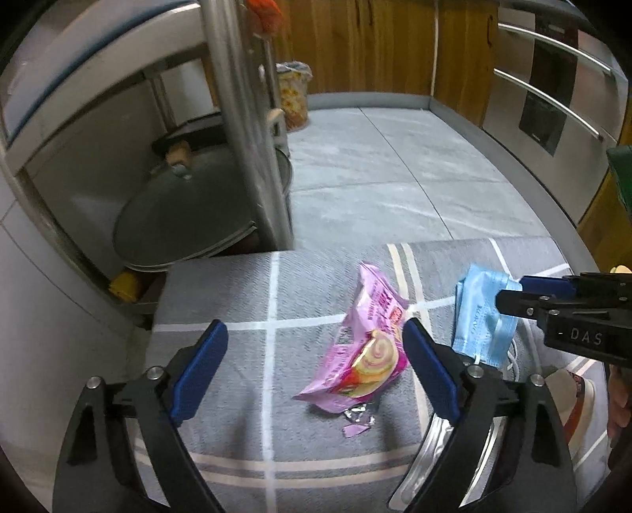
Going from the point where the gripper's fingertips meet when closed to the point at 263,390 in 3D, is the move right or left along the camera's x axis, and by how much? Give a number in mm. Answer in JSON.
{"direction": "left", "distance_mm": 37}

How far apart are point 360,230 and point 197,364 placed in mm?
530

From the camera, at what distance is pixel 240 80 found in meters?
0.136

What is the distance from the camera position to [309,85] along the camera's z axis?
1011 mm

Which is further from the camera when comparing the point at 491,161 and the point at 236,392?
the point at 491,161

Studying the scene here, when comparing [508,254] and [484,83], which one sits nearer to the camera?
[508,254]

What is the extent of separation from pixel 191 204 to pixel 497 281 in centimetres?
37.6

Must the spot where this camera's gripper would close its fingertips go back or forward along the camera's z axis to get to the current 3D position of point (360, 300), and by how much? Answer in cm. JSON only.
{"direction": "forward", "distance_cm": 3.0}

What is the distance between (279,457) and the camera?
0.129 m

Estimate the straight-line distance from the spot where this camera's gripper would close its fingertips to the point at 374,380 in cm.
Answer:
5.4

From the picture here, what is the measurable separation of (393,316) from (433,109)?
1434mm

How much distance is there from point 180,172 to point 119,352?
0.403 meters

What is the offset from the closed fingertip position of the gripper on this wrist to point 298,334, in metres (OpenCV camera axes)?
(-0.012, 0.026, 0.059)

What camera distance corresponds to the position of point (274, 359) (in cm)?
17.8

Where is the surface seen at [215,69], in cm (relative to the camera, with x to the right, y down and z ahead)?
(-7.1, -13.7, 12.4)

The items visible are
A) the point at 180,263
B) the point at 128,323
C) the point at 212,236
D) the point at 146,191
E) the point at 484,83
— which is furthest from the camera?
the point at 484,83

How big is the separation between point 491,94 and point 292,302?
3.568 feet

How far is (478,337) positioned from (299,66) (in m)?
1.083

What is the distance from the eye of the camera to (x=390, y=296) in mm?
180

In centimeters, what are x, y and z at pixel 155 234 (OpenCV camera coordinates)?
(-21.9, -3.4, 28.6)

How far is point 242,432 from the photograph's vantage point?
14.1 centimetres

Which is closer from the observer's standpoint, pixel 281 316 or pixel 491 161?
pixel 281 316

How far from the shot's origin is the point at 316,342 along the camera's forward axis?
7.26 inches

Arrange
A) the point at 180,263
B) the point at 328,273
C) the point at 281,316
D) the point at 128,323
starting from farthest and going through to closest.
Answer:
1. the point at 128,323
2. the point at 180,263
3. the point at 328,273
4. the point at 281,316

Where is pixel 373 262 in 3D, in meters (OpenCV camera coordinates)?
(0.057, 0.003, 0.226)

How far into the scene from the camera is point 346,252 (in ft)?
0.773

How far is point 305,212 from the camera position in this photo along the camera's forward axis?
62.5 cm
